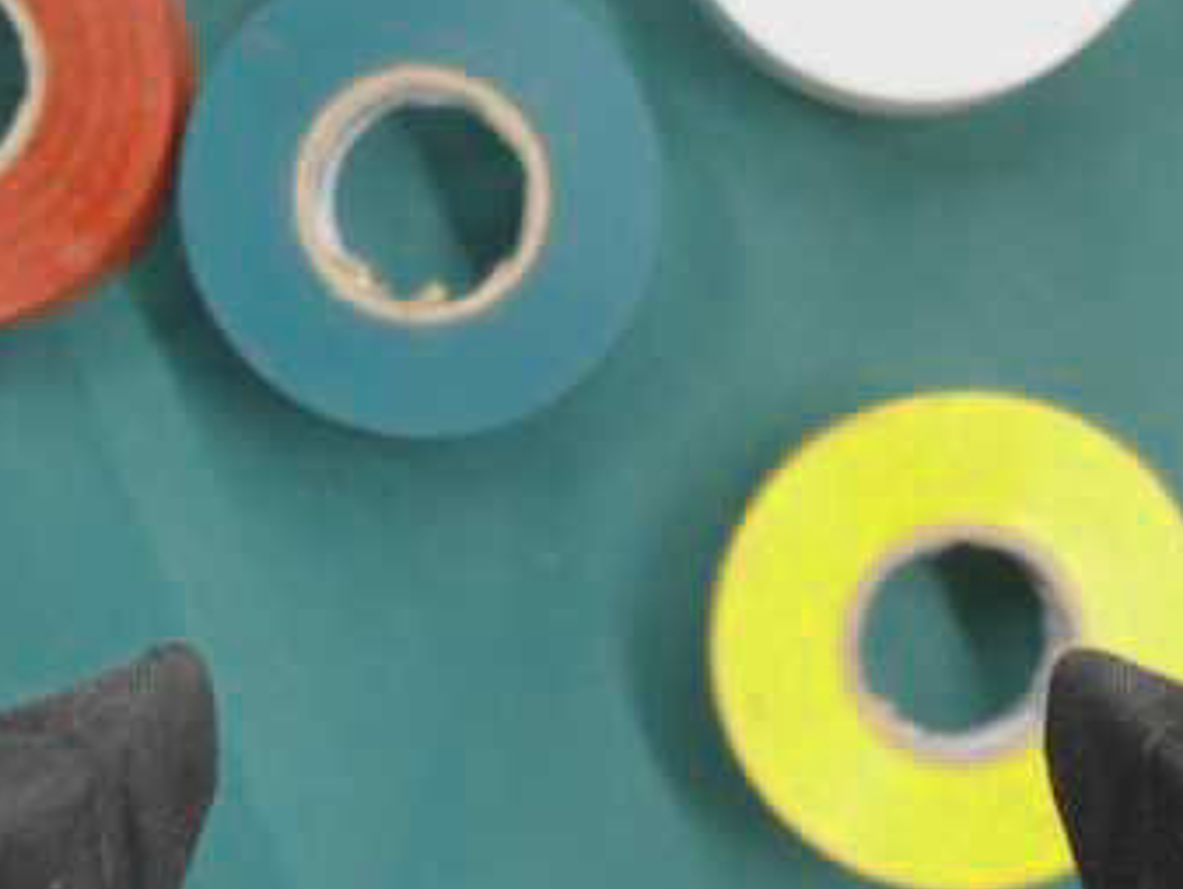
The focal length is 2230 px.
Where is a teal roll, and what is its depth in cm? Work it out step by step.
Pixel: (397, 26)
Endpoints: (183, 192), (659, 192)
Apparent size = 659 - 183 = 476 px
True size: about 7.0 cm
Distance = focal length * true size / apparent size = 2230 * 7.0 / 476 = 32.8 cm
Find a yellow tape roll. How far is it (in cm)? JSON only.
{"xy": [932, 813], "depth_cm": 33.2}
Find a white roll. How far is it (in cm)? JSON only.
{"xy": [939, 22], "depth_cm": 32.2}
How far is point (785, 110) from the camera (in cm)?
34.2
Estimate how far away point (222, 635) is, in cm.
34.9
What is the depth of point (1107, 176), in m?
0.34
